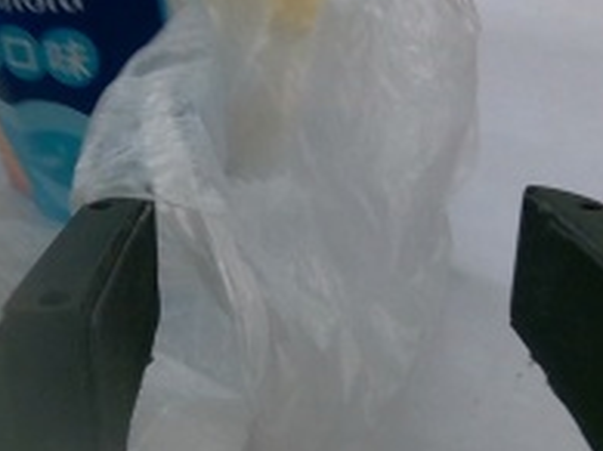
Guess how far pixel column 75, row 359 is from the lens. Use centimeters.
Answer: about 7.0cm
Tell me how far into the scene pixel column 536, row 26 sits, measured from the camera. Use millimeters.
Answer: about 343mm
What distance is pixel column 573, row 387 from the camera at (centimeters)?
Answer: about 8.9cm
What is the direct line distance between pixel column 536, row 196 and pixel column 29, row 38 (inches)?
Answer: about 5.1in
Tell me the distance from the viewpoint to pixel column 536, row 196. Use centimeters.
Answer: about 9.8cm
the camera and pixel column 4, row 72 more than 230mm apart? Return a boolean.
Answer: false
